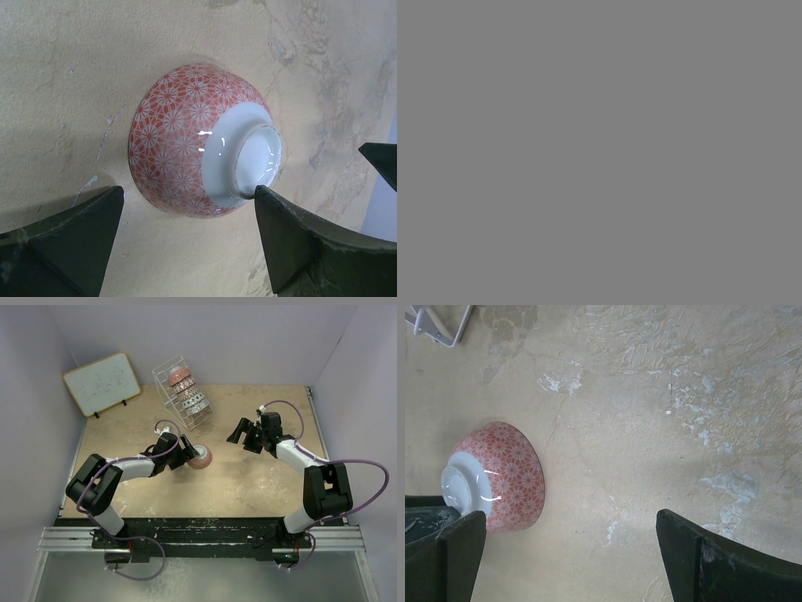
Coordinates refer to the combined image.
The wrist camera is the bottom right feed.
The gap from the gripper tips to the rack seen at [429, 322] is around 9.8 inches.
